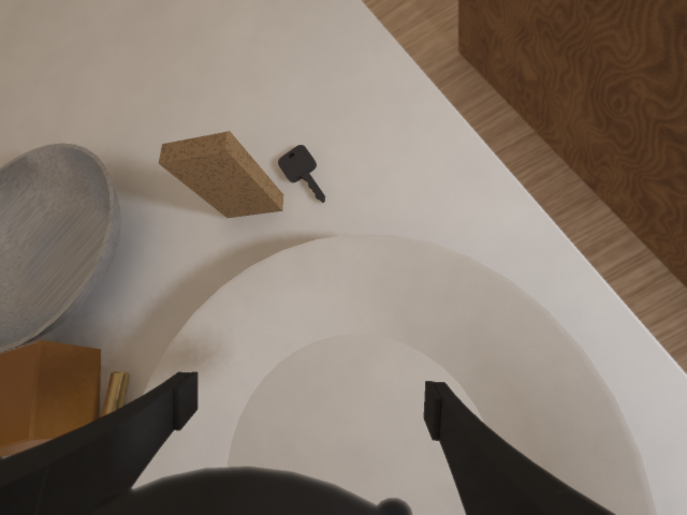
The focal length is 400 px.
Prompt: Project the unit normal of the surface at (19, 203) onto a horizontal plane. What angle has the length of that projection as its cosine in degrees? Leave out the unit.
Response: 43

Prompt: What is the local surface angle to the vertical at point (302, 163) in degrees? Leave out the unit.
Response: 90

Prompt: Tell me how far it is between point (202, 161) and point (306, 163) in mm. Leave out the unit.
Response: 75

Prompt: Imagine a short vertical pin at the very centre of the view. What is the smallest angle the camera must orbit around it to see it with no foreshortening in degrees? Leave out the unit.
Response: 65

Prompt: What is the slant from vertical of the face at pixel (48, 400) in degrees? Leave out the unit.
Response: 0

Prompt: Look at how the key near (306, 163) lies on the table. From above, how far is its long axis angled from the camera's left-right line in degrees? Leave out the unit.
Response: 59

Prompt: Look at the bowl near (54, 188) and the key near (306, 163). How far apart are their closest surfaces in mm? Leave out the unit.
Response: 104

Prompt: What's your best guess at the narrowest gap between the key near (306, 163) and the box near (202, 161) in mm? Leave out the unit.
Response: 9

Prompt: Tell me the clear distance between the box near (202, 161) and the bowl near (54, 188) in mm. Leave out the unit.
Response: 57

